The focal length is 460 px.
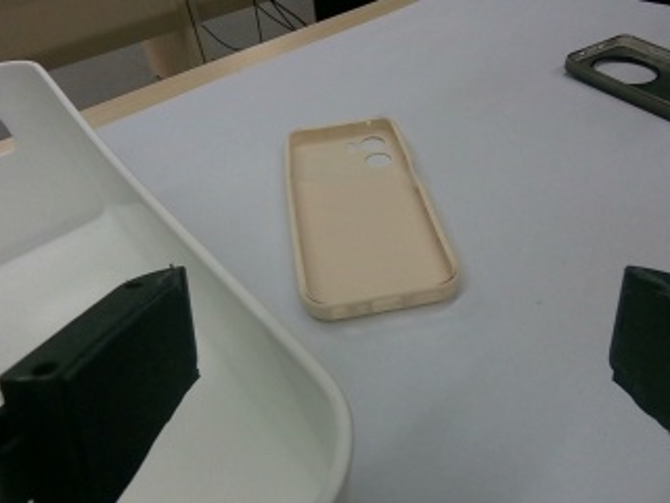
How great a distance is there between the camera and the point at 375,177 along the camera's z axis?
0.301 metres

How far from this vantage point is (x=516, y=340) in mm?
204

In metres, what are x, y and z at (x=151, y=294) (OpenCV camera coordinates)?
(-0.032, 0.007, 0.081)

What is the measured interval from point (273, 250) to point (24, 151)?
0.143 metres

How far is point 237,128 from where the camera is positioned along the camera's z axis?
1.208ft

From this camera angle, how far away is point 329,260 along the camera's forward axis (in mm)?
251

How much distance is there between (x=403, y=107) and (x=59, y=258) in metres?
0.264

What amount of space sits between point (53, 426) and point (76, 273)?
0.767 ft

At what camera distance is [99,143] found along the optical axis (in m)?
0.180

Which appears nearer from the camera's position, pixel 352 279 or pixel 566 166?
pixel 352 279

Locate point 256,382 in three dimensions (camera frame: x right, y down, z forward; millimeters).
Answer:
(-31, 53, 185)

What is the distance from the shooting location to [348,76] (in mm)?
418

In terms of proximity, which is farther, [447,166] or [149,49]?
[149,49]

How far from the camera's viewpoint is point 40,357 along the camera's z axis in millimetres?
63

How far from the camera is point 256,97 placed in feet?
1.330

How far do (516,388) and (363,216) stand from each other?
0.132 meters

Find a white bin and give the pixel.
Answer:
(269, 346)

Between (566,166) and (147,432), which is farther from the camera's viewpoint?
(566,166)
